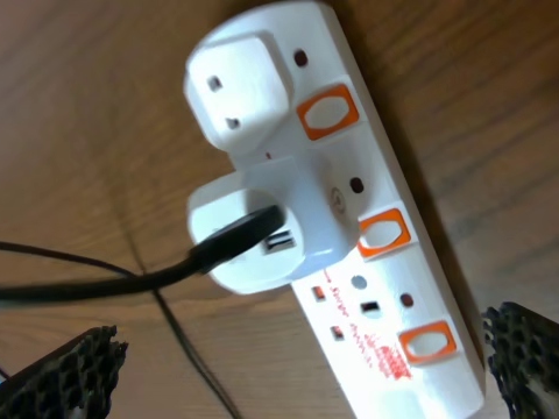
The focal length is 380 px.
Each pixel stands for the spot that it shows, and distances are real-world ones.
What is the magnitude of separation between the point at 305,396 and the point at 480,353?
119mm

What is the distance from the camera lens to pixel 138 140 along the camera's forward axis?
0.782 ft

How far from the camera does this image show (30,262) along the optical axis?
14.23 inches

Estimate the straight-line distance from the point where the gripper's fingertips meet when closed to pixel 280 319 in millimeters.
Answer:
144

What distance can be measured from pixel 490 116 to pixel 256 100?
93 mm

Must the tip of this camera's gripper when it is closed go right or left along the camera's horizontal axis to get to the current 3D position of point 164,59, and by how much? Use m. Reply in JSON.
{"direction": "left", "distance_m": 0.065}

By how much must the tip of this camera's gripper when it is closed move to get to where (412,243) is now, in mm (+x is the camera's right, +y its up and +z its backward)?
(54, 20, -62)

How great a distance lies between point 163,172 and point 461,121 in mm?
171

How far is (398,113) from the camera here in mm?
159

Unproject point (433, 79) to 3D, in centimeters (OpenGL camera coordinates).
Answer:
(6.2, 5.2, -14.9)

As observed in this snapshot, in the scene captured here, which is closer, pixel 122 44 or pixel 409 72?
pixel 409 72

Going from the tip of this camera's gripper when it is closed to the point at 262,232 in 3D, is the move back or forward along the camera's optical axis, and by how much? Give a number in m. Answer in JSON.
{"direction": "forward", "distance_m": 0.025}

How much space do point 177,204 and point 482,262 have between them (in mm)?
175

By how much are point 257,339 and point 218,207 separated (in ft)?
0.443

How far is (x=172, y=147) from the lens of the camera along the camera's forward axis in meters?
0.227

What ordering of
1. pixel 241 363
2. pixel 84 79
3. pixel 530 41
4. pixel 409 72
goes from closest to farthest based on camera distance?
pixel 530 41 → pixel 409 72 → pixel 84 79 → pixel 241 363

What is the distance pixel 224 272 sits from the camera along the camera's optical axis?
160mm

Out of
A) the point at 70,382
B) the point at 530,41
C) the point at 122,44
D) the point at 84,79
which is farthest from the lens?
the point at 84,79

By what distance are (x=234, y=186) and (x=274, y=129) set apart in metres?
0.033

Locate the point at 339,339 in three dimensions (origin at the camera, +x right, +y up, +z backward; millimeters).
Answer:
(29, -64, -185)

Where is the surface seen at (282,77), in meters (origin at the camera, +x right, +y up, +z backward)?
(0.001, 0.051, -0.146)

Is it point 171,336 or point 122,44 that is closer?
point 122,44

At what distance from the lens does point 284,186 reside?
13.2cm

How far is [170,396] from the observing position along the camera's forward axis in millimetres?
327

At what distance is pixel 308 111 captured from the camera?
151 mm

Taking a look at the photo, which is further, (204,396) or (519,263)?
(204,396)

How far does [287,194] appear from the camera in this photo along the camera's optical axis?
0.131 meters
